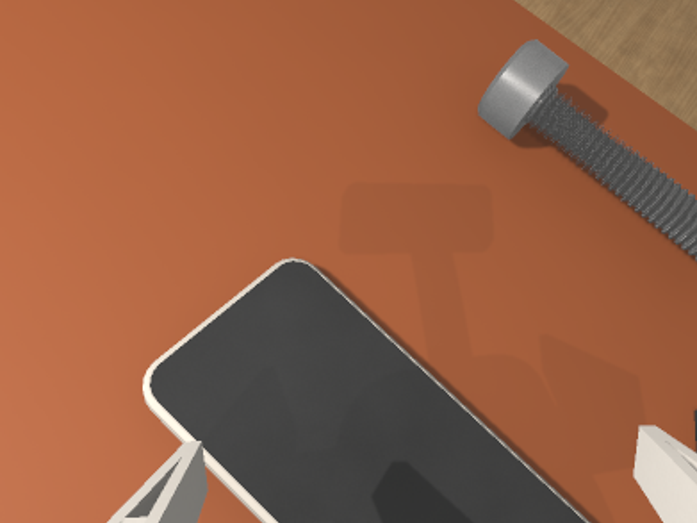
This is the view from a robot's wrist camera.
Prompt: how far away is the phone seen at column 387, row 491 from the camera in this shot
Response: 0.180 m

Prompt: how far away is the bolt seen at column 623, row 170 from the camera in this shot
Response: 0.254 m

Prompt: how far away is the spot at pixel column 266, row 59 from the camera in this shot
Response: 0.265 m

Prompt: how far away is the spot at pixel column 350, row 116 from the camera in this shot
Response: 0.261 m

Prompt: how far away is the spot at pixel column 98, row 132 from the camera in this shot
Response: 0.227 m

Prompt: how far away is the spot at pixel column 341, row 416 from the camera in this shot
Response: 0.188 m

